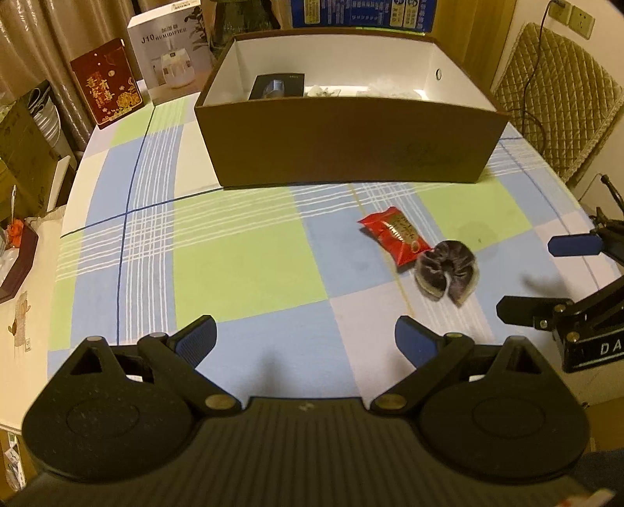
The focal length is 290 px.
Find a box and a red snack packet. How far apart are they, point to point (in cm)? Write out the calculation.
Box: pixel (445, 136), depth ≈ 27.8 cm
Red snack packet: pixel (390, 227), depth ≈ 27.6 cm
Offset across the image ≈ 12.5 cm
Depth offset = 27.8 − 27.6 = 0.2 cm
Distance = √(offset across the image² + depth offset²) = √(12.5² + 0.2²) = 12.5 cm
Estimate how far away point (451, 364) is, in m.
0.070
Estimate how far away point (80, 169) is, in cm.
38.6
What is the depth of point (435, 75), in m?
0.402
